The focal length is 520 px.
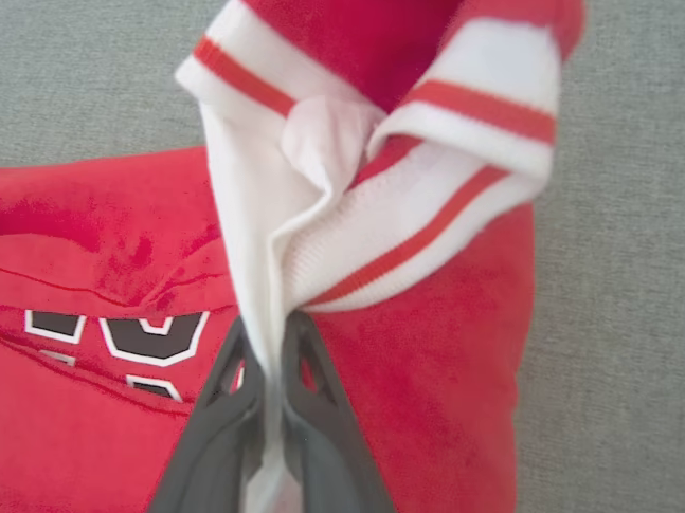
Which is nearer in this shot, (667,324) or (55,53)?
(667,324)

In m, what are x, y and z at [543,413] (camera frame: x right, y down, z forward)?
(0.058, 0.045, 0.155)

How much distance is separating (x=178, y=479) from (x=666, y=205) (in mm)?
161

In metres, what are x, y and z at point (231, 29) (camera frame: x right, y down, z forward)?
(-0.017, -0.035, 0.079)

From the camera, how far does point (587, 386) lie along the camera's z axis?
0.155 m

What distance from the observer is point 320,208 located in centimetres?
9.2

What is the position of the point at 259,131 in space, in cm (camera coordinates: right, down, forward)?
(-1.4, -2.1, 8.7)

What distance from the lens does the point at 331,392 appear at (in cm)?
7.9

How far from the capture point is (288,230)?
90 millimetres

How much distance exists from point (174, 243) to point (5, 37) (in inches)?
6.36

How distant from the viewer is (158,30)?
224 mm

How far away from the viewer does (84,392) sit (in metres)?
0.181

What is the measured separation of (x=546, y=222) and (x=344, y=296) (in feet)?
0.314

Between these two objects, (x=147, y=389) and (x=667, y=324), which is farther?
(x=147, y=389)

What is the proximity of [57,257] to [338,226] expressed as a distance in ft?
0.478

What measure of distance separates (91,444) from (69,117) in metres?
0.139

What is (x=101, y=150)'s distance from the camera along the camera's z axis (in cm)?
21.0

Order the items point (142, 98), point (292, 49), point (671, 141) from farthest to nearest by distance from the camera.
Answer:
point (142, 98) > point (671, 141) > point (292, 49)

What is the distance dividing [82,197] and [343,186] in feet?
0.456

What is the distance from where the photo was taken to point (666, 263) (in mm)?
160

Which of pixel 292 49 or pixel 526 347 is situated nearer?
pixel 292 49

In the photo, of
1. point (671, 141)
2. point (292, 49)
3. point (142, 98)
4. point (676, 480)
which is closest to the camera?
point (292, 49)

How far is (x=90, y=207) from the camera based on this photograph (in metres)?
0.191
